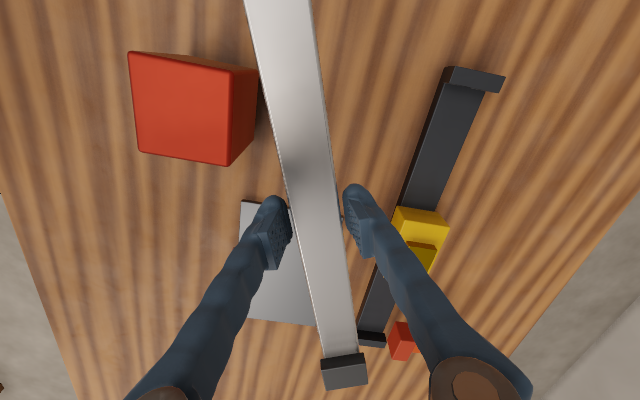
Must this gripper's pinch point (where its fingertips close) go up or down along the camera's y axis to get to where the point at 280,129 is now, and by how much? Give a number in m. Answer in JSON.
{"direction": "up", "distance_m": 0.045}

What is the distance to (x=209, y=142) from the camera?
229 mm

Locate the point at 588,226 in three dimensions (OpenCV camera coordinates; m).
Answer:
(0.381, 0.038, 0.383)

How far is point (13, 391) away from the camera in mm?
2030

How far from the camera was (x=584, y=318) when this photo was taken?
1676mm

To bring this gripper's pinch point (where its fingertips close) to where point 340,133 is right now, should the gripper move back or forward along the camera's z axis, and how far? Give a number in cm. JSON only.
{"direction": "forward", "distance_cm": 14.8}

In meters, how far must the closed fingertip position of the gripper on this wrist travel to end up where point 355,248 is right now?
0.24

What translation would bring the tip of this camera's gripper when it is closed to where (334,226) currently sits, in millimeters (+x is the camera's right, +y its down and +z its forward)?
(11, 8, -10)

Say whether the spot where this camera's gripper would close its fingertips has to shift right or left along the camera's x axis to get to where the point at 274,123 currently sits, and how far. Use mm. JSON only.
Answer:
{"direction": "left", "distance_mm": 21}

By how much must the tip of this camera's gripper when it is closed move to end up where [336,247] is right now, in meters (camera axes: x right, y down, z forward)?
(0.013, 0.022, -0.003)

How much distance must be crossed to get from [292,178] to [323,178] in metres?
0.02

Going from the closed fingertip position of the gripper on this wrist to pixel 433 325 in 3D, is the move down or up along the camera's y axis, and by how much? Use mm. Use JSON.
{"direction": "down", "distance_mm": 29}

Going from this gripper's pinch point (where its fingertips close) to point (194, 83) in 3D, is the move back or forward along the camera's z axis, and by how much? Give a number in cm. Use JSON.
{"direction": "forward", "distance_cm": 3.2}

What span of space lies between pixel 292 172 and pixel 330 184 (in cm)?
2.3

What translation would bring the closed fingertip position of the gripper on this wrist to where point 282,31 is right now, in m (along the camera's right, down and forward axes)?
(-0.015, -0.084, -0.055)

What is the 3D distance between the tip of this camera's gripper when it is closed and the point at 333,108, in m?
0.18

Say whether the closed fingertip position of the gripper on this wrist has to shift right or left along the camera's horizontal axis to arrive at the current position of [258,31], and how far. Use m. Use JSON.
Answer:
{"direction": "left", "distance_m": 0.025}

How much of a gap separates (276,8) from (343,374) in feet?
0.80

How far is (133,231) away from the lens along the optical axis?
387mm

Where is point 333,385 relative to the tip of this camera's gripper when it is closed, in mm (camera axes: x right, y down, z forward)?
(13, 143, 43)
